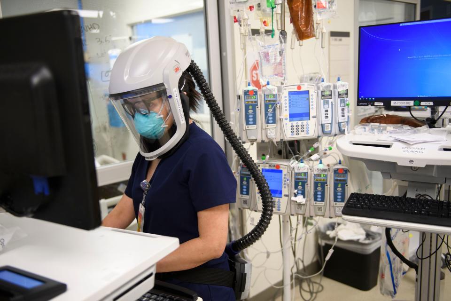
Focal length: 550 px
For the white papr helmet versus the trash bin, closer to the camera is the white papr helmet.
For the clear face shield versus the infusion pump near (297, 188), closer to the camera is the clear face shield.
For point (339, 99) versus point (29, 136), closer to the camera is point (29, 136).
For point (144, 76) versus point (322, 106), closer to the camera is point (144, 76).
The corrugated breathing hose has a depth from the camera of 6.1 feet.
